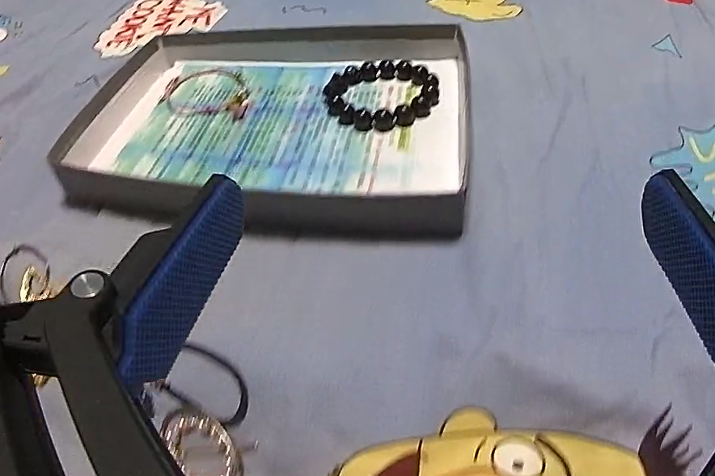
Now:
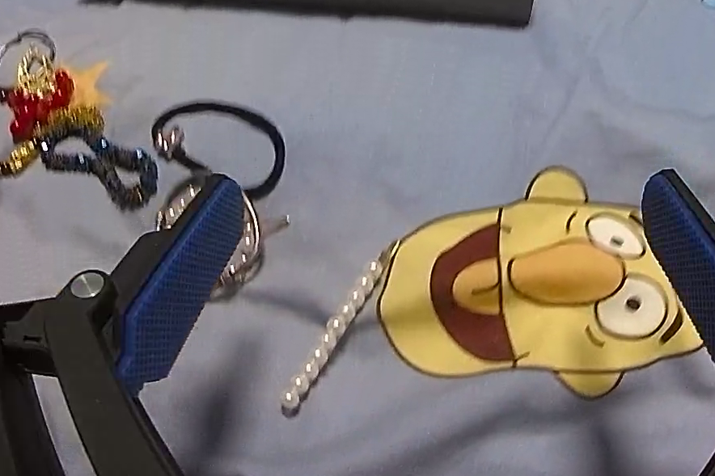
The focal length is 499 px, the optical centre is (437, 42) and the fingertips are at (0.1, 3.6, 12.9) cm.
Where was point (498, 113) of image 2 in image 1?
[423, 353]
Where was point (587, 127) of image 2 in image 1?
[498, 371]
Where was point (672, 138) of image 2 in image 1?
[582, 370]
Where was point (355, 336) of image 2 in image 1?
out of view
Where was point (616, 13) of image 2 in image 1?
[554, 203]
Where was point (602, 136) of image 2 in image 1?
[511, 379]
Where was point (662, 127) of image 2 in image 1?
[575, 358]
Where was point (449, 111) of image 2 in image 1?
[380, 352]
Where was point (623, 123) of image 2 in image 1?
[534, 361]
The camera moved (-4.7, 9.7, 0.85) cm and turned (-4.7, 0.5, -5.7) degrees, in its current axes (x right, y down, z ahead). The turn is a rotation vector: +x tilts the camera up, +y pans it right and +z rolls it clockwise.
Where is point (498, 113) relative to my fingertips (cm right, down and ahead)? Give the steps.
Match in image 1: (423, 353)
Lens distortion: too large to triangulate
Depth by eye ≈ 20.1 cm
Right of the camera = (x − centre x) × depth ÷ focal length = (498 − 437) × 20.1 ÷ 499 = 2.5 cm
Down from the camera = (y − centre y) × depth ÷ focal length = (113 − 42) × 20.1 ÷ 499 = 2.9 cm
Offset = (right, down, depth) − fingertips = (2.5, 2.9, 20.1) − (0.1, 3.6, 12.9) = (2.4, -0.7, 7.2) cm
Between the fingers? no
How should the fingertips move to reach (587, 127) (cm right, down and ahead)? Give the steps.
Match in image 1: (498, 371)
Lens distortion: too large to triangulate
Depth by eye ≈ 18.7 cm
Right of the camera ≈ 5.9 cm
Down from the camera ≈ 3.3 cm
Offset = (right, down, depth) − fingertips = (5.9, 3.3, 18.7) − (0.1, 3.6, 12.9) = (5.8, -0.3, 5.8) cm
Between the fingers? no
